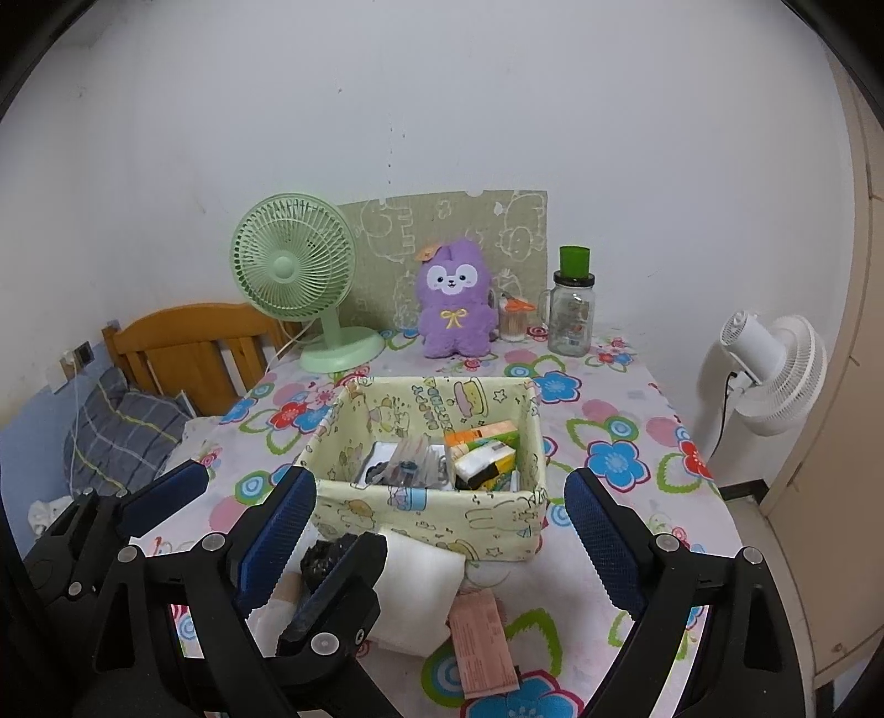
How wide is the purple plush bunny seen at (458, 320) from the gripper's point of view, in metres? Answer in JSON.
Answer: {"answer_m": 0.121}
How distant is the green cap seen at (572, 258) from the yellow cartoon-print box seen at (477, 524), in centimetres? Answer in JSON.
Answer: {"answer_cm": 43.9}
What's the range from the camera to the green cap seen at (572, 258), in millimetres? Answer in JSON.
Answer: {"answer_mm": 492}
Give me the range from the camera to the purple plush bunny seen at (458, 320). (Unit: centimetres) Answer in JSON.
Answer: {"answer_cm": 57.2}
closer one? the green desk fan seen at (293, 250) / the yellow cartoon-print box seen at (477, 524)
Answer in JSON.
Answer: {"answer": "yellow cartoon-print box"}
